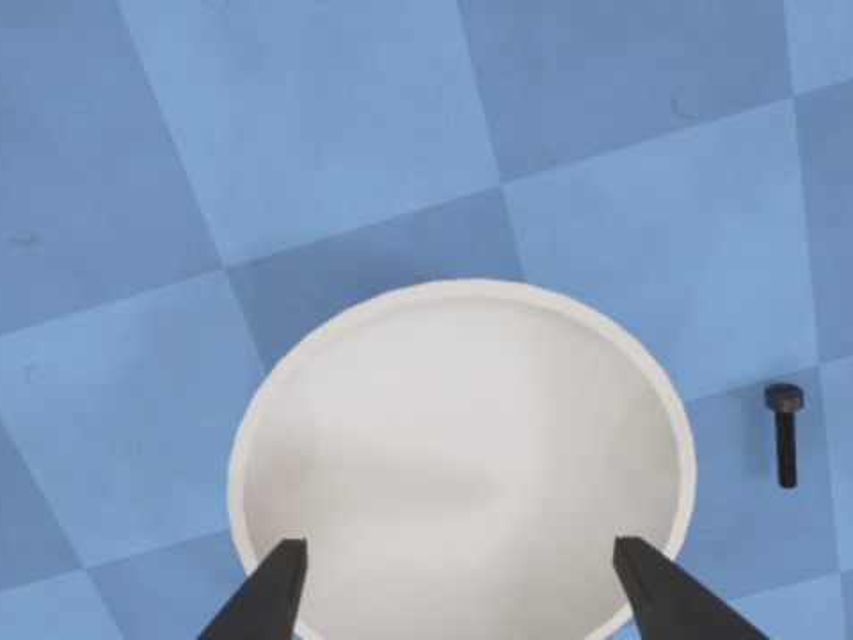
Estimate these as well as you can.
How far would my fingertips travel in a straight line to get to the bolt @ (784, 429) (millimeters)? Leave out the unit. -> 78
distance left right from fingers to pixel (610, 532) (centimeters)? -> 3.4 right
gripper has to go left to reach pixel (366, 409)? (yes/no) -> yes
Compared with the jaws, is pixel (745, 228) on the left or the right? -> right
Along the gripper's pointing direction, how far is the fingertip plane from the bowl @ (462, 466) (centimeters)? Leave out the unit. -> 1.8
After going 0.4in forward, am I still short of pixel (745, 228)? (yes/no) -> yes
